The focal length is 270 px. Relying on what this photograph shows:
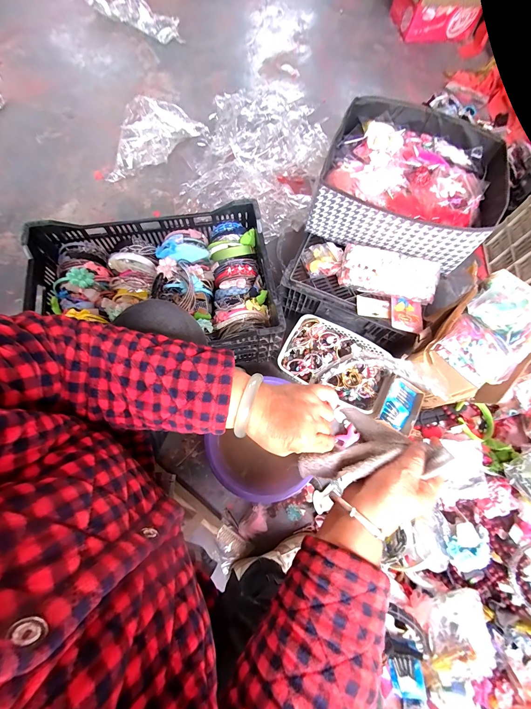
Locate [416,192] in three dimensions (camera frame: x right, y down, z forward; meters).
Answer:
(0.361, -0.386, 0.648)

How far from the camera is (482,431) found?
80.0cm

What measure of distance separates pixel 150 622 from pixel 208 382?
0.610 feet

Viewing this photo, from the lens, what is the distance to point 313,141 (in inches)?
40.55

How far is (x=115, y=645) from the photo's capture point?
16.1cm

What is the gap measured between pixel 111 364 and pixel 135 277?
0.537 metres

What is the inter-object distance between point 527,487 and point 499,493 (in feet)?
0.224

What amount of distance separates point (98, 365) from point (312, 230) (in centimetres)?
66.7

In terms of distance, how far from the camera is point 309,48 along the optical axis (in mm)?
1379

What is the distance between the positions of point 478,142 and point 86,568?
108.0 centimetres

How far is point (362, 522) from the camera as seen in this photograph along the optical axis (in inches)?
10.46

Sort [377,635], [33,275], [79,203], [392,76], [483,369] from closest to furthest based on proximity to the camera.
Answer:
[377,635], [483,369], [33,275], [79,203], [392,76]

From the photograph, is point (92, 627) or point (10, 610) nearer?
point (10, 610)

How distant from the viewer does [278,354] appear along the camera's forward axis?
763 mm

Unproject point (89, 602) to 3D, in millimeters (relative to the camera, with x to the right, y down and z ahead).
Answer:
(-102, 143, 157)

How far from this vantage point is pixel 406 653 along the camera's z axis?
0.588 metres

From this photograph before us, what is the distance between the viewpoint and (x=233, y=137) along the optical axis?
3.301 ft

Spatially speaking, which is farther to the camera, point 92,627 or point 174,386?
point 174,386

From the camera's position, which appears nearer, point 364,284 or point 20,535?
point 20,535

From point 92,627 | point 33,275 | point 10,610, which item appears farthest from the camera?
point 33,275

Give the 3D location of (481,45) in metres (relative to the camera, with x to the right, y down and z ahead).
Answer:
(1.135, -1.625, 1.429)

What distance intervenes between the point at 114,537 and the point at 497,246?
1325mm

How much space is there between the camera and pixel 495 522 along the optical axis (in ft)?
2.346
